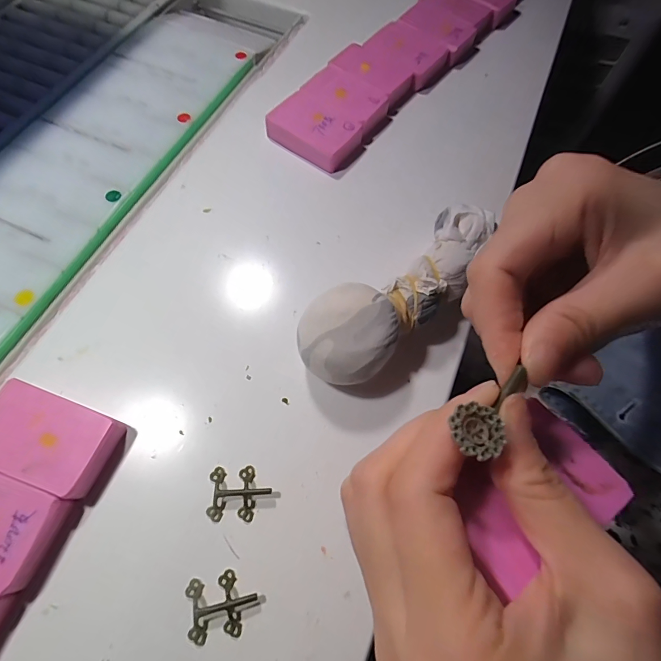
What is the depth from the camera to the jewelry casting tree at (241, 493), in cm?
21.1
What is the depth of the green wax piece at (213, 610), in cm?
19.0
